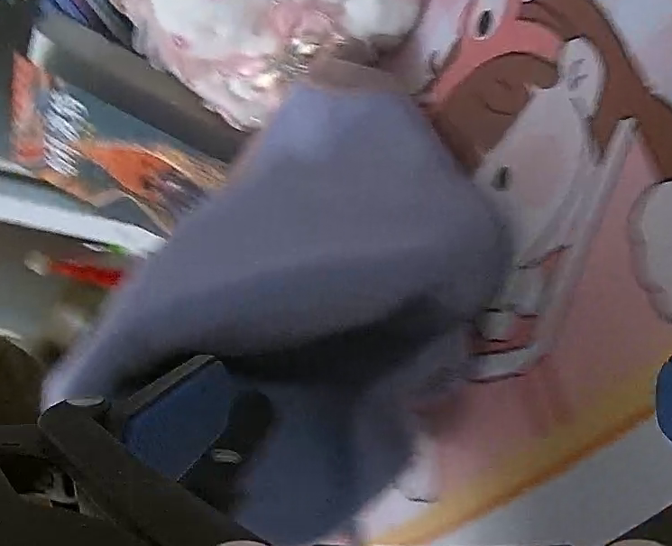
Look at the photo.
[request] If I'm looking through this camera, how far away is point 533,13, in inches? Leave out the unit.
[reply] 10.6
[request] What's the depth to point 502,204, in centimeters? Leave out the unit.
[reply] 26.8
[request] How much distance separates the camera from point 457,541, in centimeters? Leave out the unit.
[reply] 26.0
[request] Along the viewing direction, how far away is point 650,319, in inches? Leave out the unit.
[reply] 7.5
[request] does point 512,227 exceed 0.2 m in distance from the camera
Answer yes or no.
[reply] yes
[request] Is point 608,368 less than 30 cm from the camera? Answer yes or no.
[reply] yes
